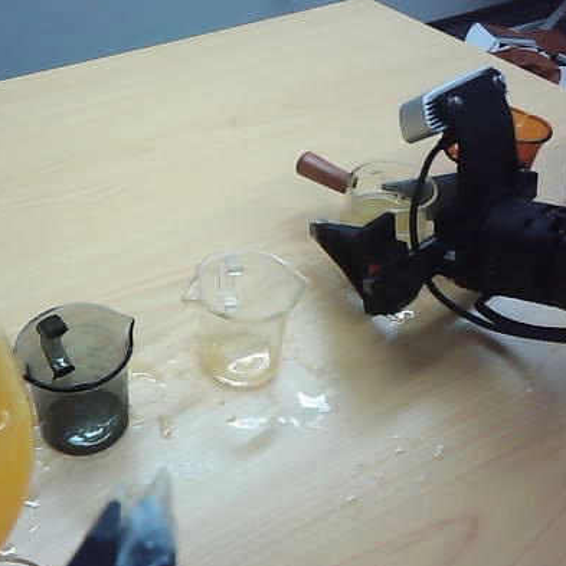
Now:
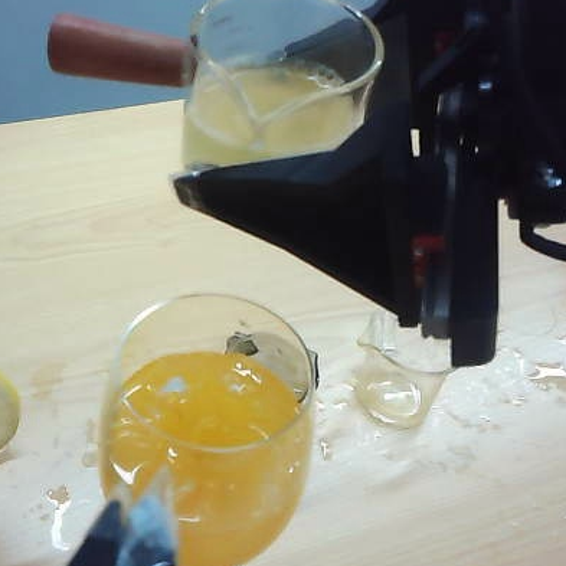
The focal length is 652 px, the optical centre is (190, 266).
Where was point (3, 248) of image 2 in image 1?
out of view
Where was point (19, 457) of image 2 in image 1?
out of view
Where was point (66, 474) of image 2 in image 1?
out of view
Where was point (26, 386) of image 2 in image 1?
out of view
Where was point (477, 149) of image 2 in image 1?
moved
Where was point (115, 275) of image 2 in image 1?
out of view
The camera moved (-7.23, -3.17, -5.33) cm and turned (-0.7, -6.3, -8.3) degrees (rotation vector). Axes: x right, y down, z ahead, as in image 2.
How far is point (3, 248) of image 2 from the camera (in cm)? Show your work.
In image 1: out of view, so can't triangulate
Depth by eye ≈ 54.1 cm
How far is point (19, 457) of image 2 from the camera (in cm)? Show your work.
In image 1: out of view, so can't triangulate
Depth by eye ≈ 40.2 cm
